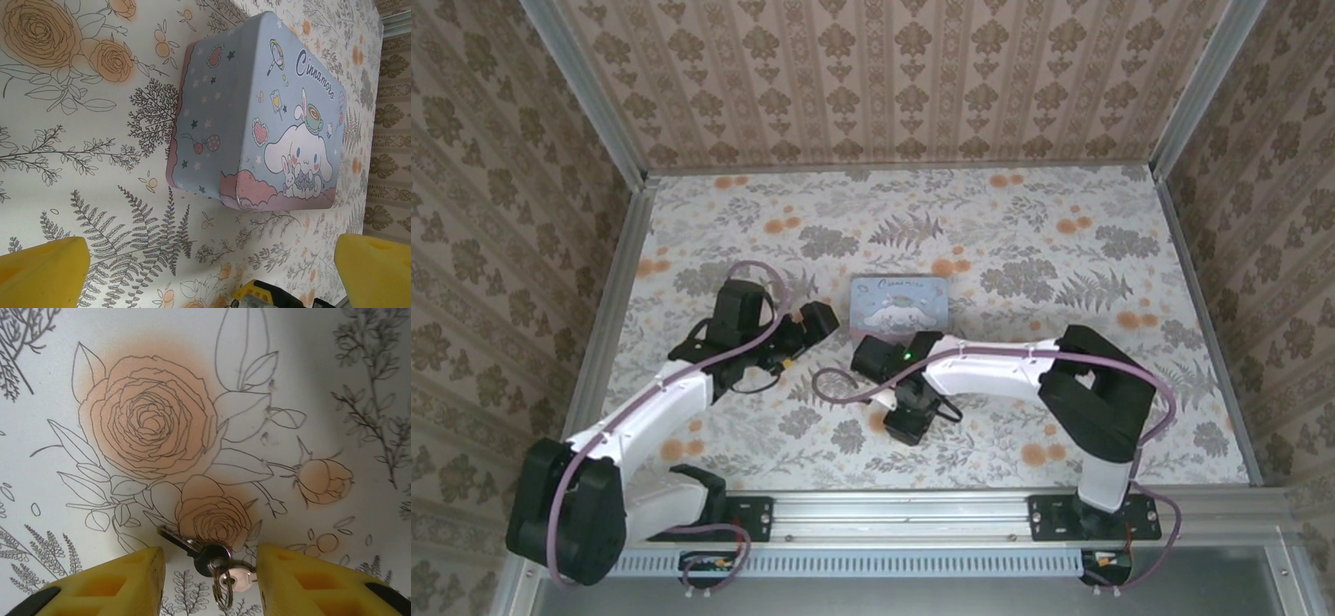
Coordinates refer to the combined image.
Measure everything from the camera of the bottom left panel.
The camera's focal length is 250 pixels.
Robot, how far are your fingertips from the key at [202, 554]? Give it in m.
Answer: about 0.003 meters
